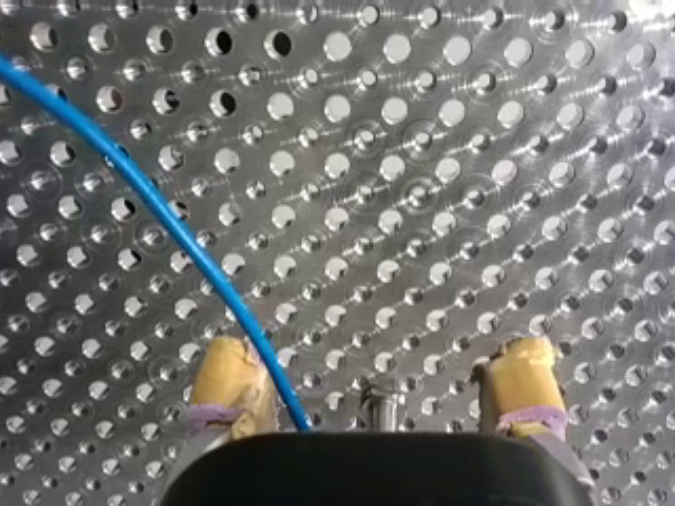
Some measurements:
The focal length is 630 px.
> I'm wondering how far the point at (201, 184) is from the point at (114, 62). Give it in metres.
0.050
> I'm wondering how far the point at (285, 281) is from the point at (98, 186). Give it in metres.
0.078
> I'm wondering how far the point at (448, 298) is from the point at (374, 323). Give it in metres.
0.031
